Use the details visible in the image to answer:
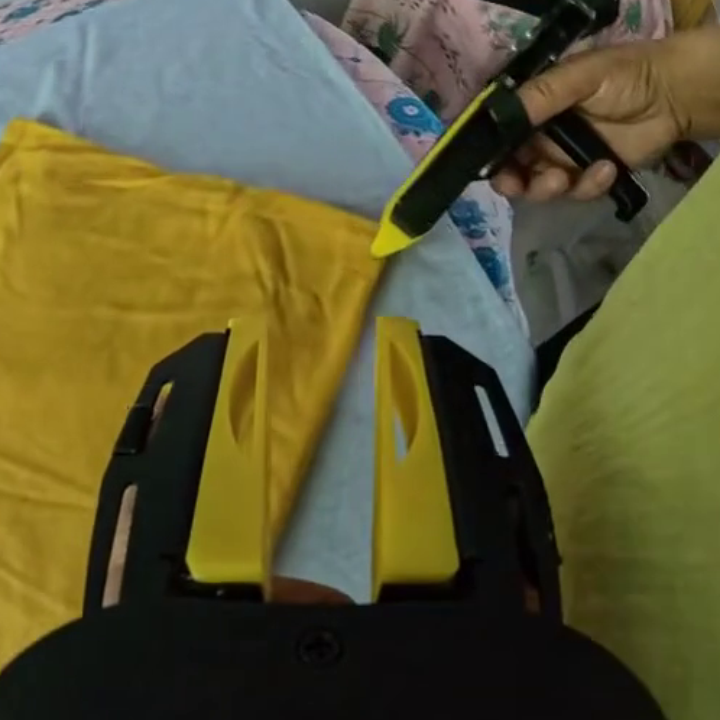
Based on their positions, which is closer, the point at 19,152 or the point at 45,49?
the point at 19,152

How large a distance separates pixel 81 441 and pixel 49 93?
1.311 feet

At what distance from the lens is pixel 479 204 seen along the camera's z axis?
32.2 cm

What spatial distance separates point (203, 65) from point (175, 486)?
1.450 ft

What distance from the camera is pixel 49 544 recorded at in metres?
0.183

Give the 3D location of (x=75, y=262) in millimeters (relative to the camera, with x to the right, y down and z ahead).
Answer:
(-200, -67, 239)

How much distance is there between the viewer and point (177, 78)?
325 millimetres

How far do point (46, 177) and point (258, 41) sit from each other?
27.6cm

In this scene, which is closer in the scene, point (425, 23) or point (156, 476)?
point (156, 476)

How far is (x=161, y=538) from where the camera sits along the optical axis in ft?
0.206

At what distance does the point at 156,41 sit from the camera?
0.347 metres

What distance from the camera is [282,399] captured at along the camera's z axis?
236 millimetres

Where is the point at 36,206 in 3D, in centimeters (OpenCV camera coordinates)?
(-26.0, -12.2, 24.9)

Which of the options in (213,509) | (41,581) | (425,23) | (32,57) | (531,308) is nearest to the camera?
(213,509)

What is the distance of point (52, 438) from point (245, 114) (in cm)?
30.6

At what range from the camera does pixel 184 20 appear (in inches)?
14.39

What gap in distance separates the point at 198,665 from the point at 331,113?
38.7cm

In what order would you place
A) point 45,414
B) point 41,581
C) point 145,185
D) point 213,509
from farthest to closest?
point 145,185, point 45,414, point 41,581, point 213,509

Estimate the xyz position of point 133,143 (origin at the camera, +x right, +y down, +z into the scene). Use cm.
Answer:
(-19.6, -18.8, 29.0)

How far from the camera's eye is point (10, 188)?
0.253 metres

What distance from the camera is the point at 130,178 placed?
266 mm

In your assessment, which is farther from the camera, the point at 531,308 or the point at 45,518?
the point at 531,308

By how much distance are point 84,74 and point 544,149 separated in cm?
47.3
